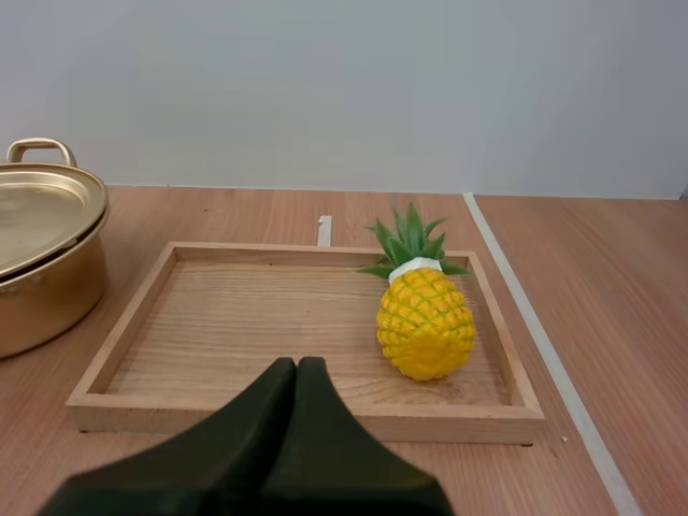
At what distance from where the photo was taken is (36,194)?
1.043ft

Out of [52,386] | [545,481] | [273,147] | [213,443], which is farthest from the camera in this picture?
[273,147]

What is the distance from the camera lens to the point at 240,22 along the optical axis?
1.266ft

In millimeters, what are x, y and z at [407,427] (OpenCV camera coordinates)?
(34, 92, 231)

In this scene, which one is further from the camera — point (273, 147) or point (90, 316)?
point (273, 147)

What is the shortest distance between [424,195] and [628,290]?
8.95 inches

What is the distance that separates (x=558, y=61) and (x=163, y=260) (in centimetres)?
41.2

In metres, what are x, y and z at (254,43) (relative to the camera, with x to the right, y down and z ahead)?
(-0.089, -0.210, 0.398)

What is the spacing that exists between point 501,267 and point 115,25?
0.425 meters

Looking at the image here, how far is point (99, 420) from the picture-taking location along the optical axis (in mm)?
233

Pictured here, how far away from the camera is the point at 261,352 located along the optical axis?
0.280m

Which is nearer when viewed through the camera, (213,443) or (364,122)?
(213,443)

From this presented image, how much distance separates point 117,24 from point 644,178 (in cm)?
58.4

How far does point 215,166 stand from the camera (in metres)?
0.475

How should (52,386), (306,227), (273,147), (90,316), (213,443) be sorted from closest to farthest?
(213,443), (52,386), (90,316), (306,227), (273,147)

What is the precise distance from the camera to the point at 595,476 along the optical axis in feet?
0.738

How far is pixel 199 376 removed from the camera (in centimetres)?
26.1

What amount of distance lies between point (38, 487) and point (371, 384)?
0.186m

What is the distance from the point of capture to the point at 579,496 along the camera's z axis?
216mm

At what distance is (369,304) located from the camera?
1.053 ft

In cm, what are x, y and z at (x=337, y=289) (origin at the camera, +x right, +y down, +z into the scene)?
(-0.8, 2.2, 33.4)

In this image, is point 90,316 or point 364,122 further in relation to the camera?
point 364,122

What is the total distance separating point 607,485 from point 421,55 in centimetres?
37.6
